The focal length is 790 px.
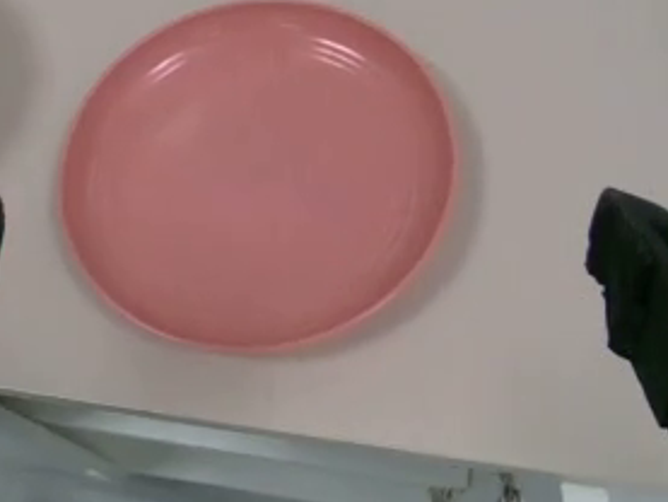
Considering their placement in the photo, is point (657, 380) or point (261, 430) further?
point (261, 430)

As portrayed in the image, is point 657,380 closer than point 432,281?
Yes

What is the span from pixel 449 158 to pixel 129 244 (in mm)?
142

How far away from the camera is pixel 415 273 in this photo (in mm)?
310

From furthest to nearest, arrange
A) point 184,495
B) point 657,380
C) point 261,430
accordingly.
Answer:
point 184,495 > point 261,430 > point 657,380

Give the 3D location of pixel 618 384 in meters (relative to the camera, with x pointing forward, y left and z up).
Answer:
(0.309, -0.105, -0.050)

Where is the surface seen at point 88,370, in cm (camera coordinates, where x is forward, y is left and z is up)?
(32.1, 10.3, -5.0)

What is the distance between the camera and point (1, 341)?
32.8cm

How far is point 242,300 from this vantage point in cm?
33.1

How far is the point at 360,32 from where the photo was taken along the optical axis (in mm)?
357

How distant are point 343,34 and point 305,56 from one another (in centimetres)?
2.0

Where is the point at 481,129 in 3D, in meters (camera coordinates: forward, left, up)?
(0.358, -0.064, 0.054)

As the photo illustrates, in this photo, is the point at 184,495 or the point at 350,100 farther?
the point at 184,495

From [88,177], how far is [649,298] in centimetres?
28.3

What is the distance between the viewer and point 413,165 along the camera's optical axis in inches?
13.28

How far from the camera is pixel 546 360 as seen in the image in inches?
12.35

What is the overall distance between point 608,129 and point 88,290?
9.34 inches

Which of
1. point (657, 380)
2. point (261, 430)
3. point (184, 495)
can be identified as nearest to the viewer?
point (657, 380)

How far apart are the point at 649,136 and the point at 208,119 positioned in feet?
0.64

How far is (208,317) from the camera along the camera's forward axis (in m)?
0.33

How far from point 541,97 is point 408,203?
0.276ft

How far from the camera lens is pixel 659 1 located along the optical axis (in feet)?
1.25

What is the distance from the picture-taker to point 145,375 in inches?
12.56
